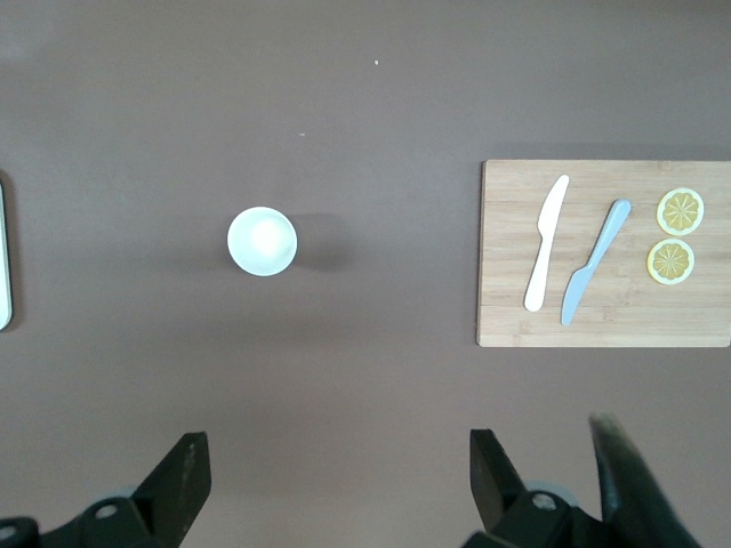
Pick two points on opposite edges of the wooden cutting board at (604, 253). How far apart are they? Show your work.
Actual span: about 23.5 cm
Endpoints: (604, 161), (604, 346)
Apparent span = 346 - 161 = 185 px
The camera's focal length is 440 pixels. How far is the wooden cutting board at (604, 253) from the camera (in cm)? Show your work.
Depth = focal length * actual span / apparent span = 440 * 23.5 / 185 = 55.9 cm
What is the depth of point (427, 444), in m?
0.60
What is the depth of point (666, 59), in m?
0.54
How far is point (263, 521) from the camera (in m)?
0.61
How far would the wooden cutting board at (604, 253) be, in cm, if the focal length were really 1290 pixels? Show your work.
Depth = focal length * actual span / apparent span = 1290 * 23.5 / 185 = 163.9 cm
